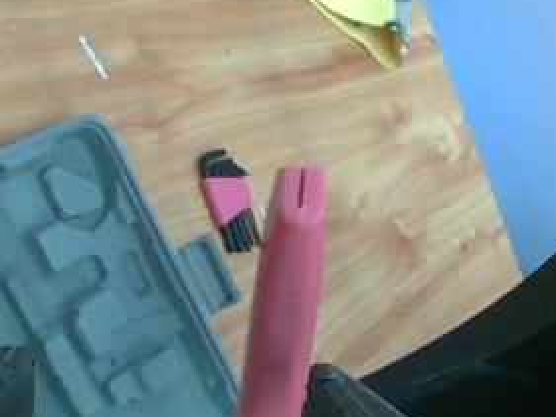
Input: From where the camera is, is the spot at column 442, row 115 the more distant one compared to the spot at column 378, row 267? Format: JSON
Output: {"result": true}
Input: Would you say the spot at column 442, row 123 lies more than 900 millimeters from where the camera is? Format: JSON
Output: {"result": false}
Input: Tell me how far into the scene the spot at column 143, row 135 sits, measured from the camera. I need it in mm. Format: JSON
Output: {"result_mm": 434}
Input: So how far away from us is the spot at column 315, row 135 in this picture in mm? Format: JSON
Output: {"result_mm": 551}
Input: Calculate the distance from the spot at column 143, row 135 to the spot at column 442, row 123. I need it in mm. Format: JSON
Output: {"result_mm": 329}
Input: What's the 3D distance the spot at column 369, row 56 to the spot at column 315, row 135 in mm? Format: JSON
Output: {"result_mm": 110}
